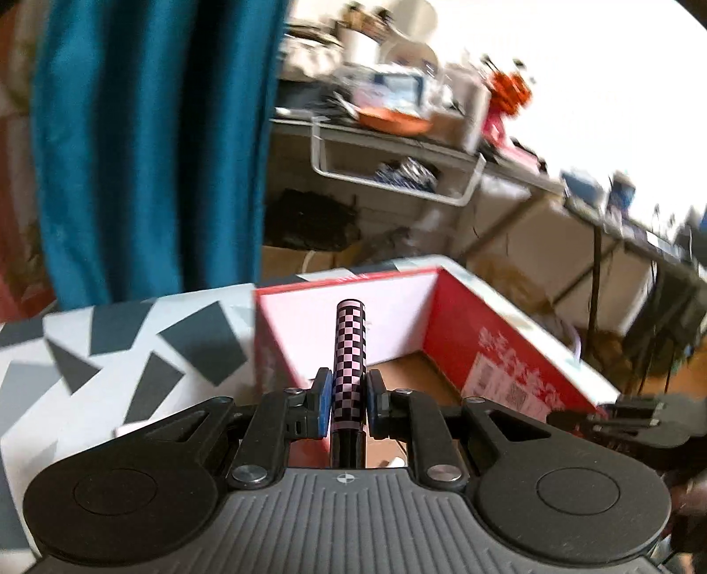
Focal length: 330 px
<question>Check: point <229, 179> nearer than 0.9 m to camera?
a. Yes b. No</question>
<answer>a</answer>
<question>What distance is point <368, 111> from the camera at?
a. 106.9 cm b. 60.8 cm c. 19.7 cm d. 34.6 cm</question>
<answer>b</answer>
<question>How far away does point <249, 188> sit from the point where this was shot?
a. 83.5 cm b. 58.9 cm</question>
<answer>b</answer>
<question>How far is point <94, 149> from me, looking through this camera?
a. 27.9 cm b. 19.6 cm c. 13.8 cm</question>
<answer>a</answer>
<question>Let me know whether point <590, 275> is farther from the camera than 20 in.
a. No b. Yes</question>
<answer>b</answer>
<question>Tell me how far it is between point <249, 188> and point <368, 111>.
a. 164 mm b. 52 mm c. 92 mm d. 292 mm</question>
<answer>d</answer>
